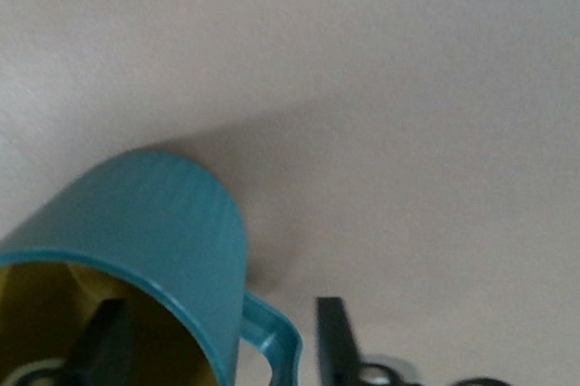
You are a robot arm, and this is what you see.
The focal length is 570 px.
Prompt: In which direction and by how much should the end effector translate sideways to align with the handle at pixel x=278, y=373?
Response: right by 1.7 centimeters

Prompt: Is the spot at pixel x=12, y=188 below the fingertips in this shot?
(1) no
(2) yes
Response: (1) no

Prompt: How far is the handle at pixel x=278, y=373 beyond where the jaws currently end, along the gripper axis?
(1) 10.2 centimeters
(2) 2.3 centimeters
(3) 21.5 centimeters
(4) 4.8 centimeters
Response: (2) 2.3 centimeters

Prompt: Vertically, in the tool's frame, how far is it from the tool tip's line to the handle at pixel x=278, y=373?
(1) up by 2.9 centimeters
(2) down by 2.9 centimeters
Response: (2) down by 2.9 centimeters

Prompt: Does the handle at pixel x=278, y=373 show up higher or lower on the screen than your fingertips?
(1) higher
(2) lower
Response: (2) lower

